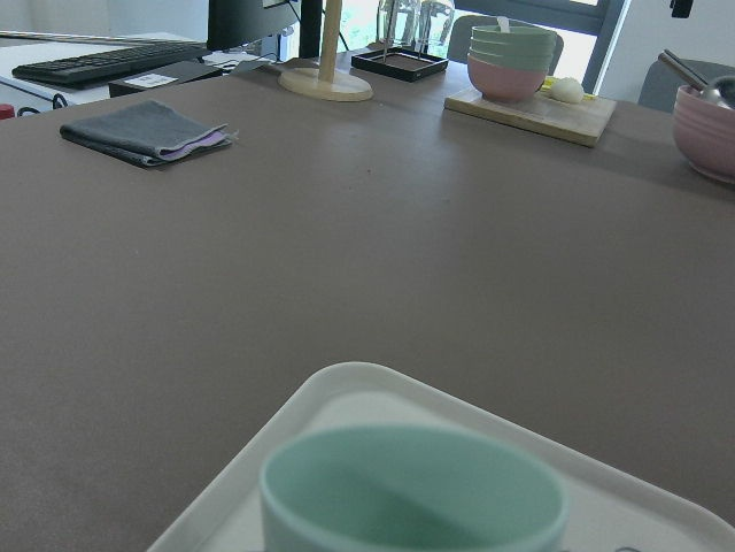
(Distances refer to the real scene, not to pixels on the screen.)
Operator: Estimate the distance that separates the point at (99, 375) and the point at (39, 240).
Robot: 15.3cm
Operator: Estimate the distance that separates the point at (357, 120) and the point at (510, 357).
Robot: 48.5cm
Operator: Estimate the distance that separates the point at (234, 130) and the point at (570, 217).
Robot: 38.4cm
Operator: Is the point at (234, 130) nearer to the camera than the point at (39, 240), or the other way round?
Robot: the point at (39, 240)
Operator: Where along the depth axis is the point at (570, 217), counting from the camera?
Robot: 54.3cm
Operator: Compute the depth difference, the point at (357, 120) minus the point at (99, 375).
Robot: 45.4cm
